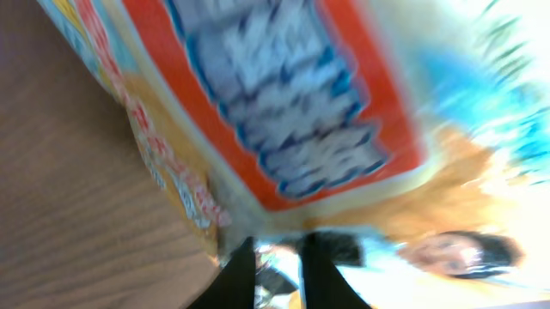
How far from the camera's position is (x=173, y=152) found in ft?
0.256

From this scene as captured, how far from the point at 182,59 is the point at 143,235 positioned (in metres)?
0.100

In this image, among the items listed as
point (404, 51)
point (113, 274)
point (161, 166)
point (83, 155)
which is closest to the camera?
point (404, 51)

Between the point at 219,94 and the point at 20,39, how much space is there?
97 mm

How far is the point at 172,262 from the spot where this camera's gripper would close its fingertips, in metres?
0.065

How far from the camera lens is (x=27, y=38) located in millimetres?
103

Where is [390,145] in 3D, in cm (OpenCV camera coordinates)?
(2.5, -0.2, 6.0)

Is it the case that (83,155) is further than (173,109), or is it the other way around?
(83,155)

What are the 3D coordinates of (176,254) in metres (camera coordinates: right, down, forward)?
(-0.047, 0.047, 0.131)

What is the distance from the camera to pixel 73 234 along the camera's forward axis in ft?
0.450

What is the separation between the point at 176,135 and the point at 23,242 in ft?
0.449

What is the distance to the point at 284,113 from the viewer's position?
2.43 inches

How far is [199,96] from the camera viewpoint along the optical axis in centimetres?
6.4

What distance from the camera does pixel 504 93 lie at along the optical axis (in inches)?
2.07

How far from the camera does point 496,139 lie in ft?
0.184

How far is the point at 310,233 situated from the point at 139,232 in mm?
90

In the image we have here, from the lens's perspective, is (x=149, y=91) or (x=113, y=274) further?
(x=113, y=274)

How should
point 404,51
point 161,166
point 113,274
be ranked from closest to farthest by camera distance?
point 404,51, point 161,166, point 113,274

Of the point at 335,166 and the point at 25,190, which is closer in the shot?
the point at 335,166

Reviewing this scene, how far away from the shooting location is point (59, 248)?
14.2cm

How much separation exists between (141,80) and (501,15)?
0.248 ft

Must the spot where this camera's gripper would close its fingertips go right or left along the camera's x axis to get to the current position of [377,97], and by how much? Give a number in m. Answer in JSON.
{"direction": "right", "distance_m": 0.021}

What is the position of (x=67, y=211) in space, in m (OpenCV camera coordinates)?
(-0.100, 0.027, 0.132)

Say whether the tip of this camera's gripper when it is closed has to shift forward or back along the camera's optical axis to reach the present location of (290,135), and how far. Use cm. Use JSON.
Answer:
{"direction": "back", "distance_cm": 3.1}

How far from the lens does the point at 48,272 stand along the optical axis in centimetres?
15.0

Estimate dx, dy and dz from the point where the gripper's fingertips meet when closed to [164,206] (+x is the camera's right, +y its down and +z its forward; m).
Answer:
(-0.048, -0.011, 0.026)

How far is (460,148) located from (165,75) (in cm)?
6.7
